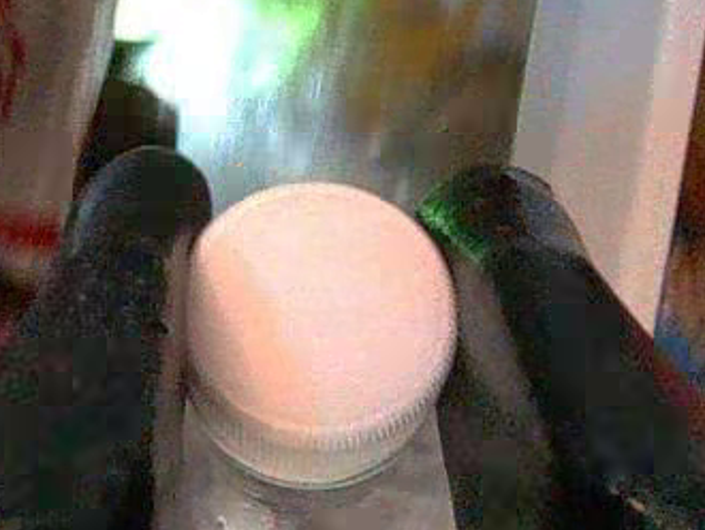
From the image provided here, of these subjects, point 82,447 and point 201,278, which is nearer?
point 82,447

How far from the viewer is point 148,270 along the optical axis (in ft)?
0.25

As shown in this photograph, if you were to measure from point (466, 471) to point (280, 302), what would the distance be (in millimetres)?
23

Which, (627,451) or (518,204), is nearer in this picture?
(627,451)

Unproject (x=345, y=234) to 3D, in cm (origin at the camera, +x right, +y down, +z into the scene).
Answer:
(-0.1, -0.3, 8.8)

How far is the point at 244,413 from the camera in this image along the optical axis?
3.14 inches

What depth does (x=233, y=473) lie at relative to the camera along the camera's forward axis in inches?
3.84

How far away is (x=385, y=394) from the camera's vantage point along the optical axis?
0.08 metres

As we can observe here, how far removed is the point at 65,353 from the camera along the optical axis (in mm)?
64

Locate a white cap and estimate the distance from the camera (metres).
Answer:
(319, 321), 0.083 metres

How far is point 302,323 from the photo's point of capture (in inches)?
3.27

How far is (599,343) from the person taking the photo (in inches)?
2.82

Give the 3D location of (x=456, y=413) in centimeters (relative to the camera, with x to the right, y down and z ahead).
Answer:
(1.0, 1.4, 8.9)

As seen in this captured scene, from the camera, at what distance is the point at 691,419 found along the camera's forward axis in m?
0.07

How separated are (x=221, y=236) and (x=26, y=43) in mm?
237

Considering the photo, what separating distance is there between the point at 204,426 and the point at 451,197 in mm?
35

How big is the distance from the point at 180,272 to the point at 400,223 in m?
0.02
